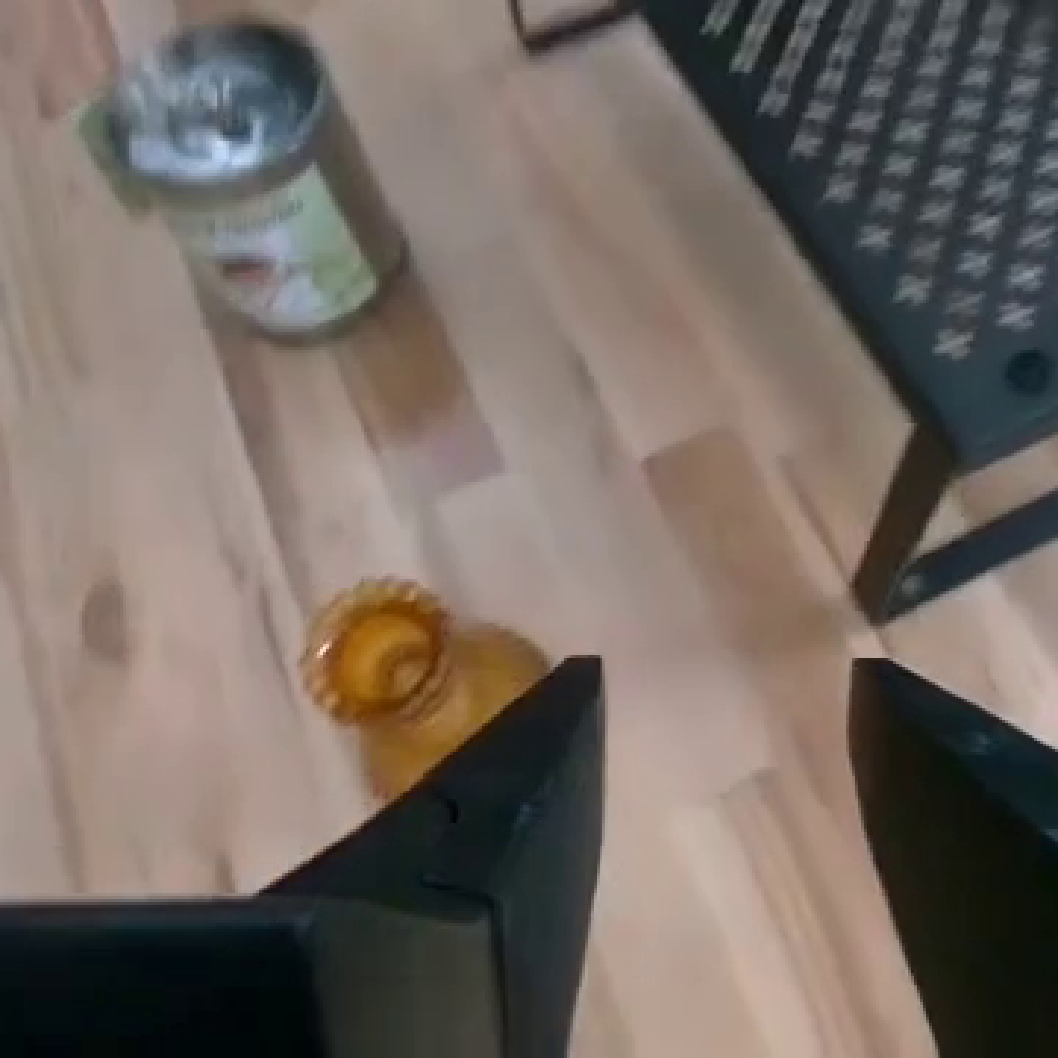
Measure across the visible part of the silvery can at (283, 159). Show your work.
Real size ~ 7.1 cm
Edge pixels: (180, 242), (342, 112)
Size in pixels = sqrt((342 - 180)**2 + (242 - 112)**2) = 208 px
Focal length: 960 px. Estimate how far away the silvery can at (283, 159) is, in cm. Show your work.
Depth = focal length * real size / size in pixels = 960 * 7.1 / 208 = 32.8 cm
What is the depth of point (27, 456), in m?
0.365
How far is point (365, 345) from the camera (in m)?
0.374
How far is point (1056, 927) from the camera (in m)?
0.063
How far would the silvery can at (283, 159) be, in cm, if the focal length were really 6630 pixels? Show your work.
Depth = focal length * real size / size in pixels = 6630 * 7.1 / 208 = 226.3 cm
